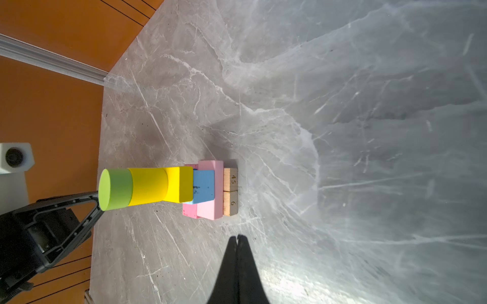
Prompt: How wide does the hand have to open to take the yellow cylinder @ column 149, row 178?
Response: 1.1 in

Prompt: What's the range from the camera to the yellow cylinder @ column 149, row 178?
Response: 5.9 in

